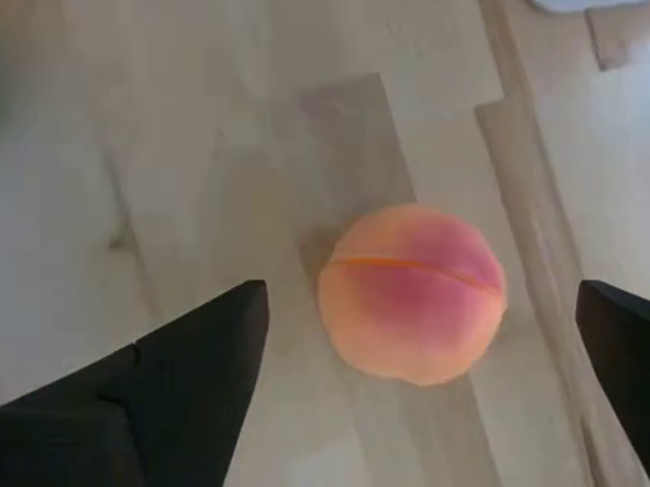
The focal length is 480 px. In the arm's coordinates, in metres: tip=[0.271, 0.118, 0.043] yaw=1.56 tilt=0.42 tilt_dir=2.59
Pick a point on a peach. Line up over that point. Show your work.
Peach: pixel (412, 293)
Spot straight below the gripper: (419, 291)
Offset right in the picture ≈ -0.002 m
Offset up in the picture ≈ 0.000 m
Picture right, in the arm's axes = (cos(yaw), sin(yaw)) = (cos(1.56), sin(1.56)) = (0.011, 1.000)
Picture up, in the arm's axes = (-sin(yaw), cos(yaw)) = (-1.000, 0.011)
Move = offset right × picture right + offset up × picture up = -0.002 × (0.011, 1.000) + 0.000 × (-1.000, 0.011) = (0.000, -0.002) m
Target = tip + move = (0.271, 0.118) + (0.000, -0.002) = (0.271, 0.116) m
Length of the move = √(0.000² + (-0.002)²) = 0.002 m
Lined up already (within 0.02 m)? 0.002 < 0.02, so yes
